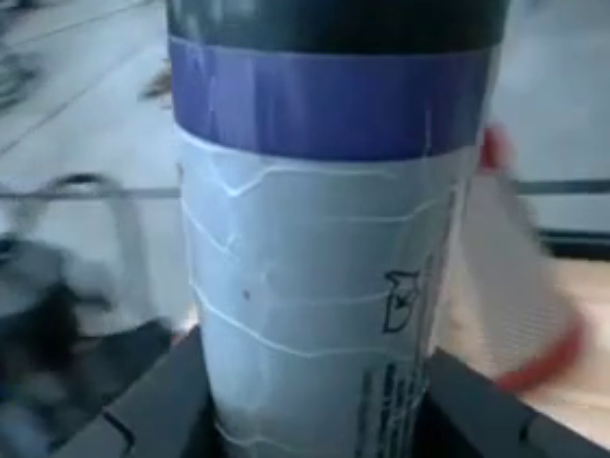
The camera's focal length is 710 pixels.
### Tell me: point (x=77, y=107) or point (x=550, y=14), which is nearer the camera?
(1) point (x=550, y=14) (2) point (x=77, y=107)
(1) point (x=550, y=14)

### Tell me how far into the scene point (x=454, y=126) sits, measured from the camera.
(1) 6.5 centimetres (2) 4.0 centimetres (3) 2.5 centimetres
(1) 6.5 centimetres

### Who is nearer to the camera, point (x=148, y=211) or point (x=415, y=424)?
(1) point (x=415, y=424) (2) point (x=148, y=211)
(1) point (x=415, y=424)

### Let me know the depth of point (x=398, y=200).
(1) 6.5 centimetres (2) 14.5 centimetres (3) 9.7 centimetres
(1) 6.5 centimetres

